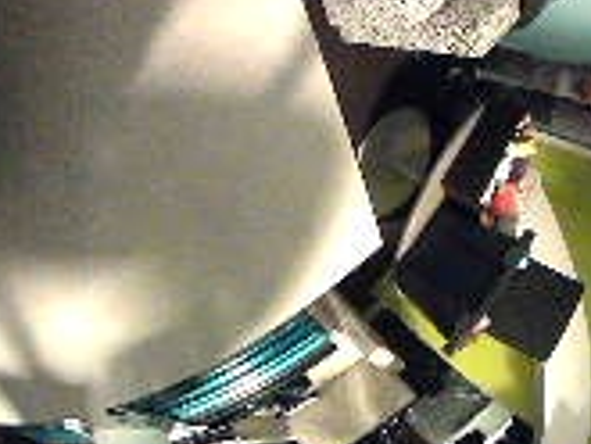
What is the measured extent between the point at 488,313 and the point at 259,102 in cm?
103.3

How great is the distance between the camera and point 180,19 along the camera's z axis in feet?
0.217

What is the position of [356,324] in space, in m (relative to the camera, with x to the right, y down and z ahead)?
(0.246, 0.439, 1.154)

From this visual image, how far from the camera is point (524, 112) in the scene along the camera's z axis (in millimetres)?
626

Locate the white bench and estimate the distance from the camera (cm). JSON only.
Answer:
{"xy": [141, 109], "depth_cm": 7.9}

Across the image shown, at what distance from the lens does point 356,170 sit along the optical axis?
146 mm

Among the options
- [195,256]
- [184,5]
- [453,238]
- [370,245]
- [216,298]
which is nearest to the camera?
[184,5]

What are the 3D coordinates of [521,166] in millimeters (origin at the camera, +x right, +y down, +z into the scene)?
(790, -121, 765)

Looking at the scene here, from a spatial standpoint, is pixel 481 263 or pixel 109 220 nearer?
pixel 109 220

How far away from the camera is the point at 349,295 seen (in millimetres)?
1920

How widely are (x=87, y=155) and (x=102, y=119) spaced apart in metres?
0.015

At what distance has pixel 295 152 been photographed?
120 mm

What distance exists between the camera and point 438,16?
462mm

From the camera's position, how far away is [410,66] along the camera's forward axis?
1079 mm

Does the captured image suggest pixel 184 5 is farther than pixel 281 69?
No

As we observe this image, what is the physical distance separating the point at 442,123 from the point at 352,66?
29.77 inches

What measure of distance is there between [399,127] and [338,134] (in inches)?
49.91

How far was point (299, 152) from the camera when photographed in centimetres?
12.1
